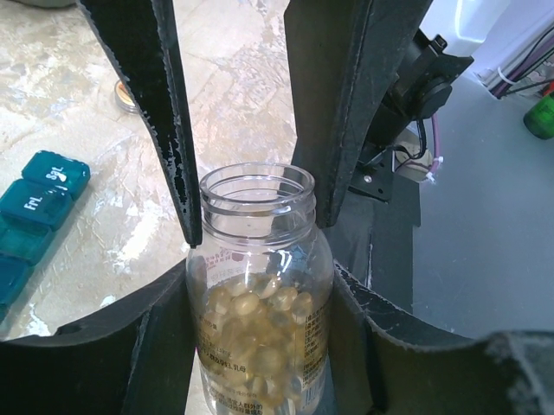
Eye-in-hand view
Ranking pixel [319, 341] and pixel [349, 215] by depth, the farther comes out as pixel [349, 215].
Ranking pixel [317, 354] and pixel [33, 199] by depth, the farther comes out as pixel [33, 199].
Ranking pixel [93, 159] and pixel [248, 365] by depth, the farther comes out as pixel [93, 159].
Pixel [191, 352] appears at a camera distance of 12.0 cm.
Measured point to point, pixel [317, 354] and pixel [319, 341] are 0.5 cm apart.
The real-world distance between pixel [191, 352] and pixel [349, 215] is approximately 26.6 cm.
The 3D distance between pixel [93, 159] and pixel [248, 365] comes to 26.4 cm.
